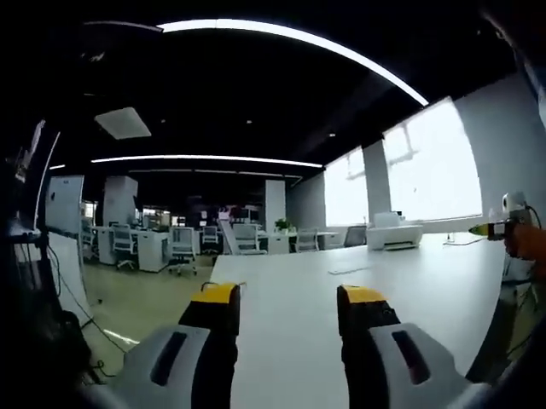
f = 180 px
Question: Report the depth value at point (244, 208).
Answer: 5.79 m

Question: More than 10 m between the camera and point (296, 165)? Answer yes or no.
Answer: No

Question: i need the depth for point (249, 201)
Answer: 5.94 m

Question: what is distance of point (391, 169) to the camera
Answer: 2.90 m

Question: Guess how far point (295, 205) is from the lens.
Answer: 6.73 m

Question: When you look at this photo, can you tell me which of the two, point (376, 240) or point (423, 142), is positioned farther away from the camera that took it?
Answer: Point (423, 142)

